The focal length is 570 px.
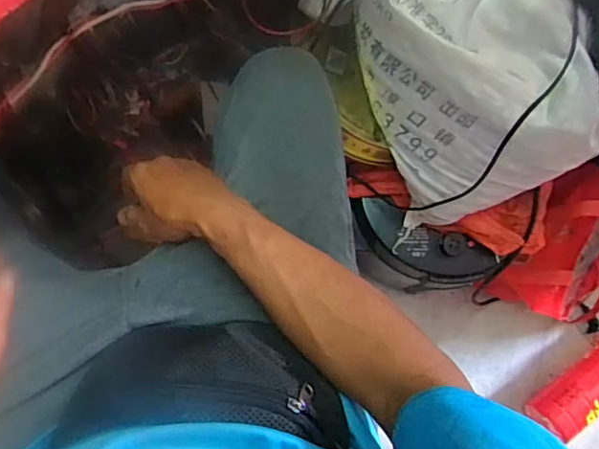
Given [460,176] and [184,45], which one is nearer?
[460,176]

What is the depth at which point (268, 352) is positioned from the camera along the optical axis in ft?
1.531

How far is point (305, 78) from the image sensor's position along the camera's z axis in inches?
24.32

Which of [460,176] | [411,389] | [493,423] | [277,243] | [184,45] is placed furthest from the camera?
[184,45]

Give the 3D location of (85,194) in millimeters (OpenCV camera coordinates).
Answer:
(-380, -52, 1007)

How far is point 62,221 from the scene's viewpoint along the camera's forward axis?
98.8cm

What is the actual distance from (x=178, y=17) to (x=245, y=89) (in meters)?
0.238

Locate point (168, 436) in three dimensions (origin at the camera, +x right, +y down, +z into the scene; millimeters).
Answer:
(-95, 154, 404)

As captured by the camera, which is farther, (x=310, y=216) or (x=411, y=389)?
(x=310, y=216)

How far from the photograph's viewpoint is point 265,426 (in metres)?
0.422

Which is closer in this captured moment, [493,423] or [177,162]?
[493,423]

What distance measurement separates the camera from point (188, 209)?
530 millimetres

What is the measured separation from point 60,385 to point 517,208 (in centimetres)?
61.5

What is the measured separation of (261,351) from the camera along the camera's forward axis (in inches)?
18.19

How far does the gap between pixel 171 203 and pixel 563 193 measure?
599mm

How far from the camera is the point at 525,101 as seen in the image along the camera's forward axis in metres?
0.614

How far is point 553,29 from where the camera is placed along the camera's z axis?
0.583m

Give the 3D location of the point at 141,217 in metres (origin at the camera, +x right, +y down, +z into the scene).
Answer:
(-0.160, -0.006, 0.572)

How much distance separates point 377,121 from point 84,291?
0.403 meters

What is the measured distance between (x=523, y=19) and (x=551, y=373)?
26.39 inches

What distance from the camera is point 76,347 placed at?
1.658 ft

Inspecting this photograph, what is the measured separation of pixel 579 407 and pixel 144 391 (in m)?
0.795

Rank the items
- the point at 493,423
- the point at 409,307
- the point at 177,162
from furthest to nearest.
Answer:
the point at 409,307 → the point at 177,162 → the point at 493,423
